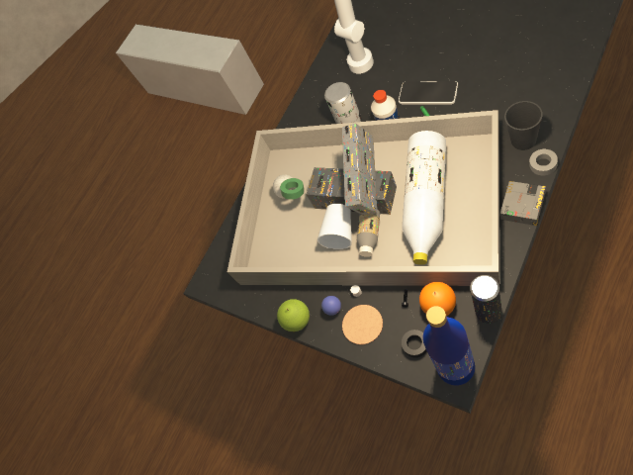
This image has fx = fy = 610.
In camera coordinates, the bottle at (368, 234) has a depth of 136 centimetres.
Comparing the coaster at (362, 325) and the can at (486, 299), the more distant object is the coaster.
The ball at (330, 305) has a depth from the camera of 132 centimetres.
